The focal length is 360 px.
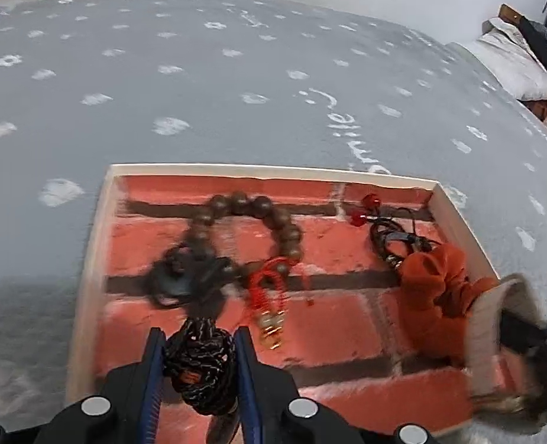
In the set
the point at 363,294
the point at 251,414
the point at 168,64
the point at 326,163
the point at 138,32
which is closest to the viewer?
the point at 251,414

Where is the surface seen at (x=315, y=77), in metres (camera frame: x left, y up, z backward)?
(-0.083, 0.256, -0.615)

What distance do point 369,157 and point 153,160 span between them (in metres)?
0.255

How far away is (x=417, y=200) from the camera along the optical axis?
382 mm

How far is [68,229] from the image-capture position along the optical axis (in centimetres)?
26.6

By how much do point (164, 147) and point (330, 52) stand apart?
21.39 inches

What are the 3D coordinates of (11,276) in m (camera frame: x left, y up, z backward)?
(0.194, -0.038, -0.220)

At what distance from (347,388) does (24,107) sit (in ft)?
1.648

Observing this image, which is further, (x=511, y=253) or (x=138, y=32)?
(x=138, y=32)

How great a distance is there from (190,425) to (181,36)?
72.1 cm

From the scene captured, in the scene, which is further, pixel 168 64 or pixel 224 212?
pixel 168 64

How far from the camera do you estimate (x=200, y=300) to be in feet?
0.755

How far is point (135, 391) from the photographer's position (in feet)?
0.249

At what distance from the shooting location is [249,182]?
326mm

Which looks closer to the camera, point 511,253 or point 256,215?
point 256,215

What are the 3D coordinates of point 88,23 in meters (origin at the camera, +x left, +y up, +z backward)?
(0.417, 0.497, -0.712)

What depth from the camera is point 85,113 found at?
404mm

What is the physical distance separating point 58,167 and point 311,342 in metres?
0.290

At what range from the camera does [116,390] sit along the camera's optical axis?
0.076 m

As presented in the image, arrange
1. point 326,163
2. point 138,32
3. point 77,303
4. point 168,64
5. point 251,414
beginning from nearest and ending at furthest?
point 251,414 → point 77,303 → point 326,163 → point 168,64 → point 138,32

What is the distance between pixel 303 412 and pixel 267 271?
18.5 centimetres

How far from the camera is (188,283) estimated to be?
22.2cm

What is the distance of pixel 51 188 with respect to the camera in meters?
0.296
